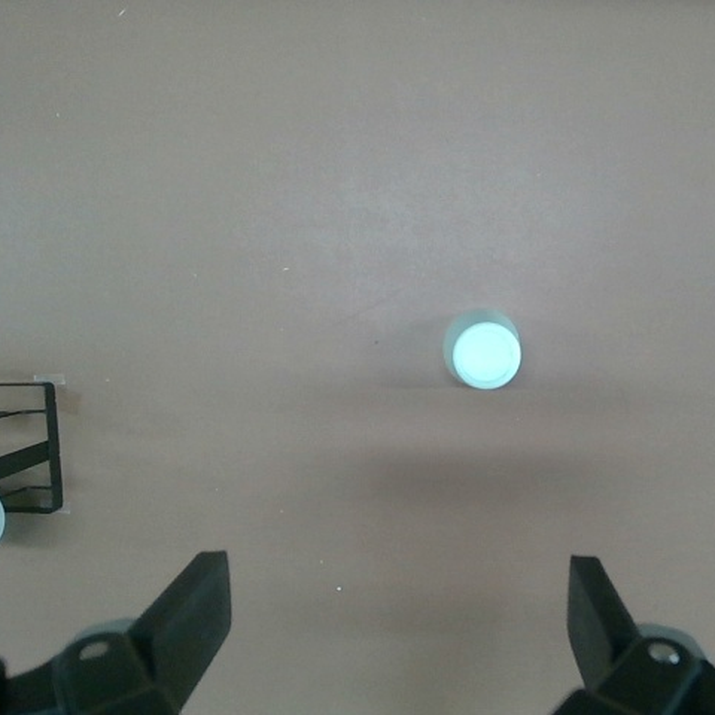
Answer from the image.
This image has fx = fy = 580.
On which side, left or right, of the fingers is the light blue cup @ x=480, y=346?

right

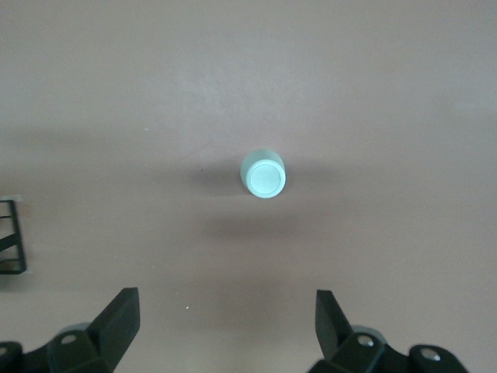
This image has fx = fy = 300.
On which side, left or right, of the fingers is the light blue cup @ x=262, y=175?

right

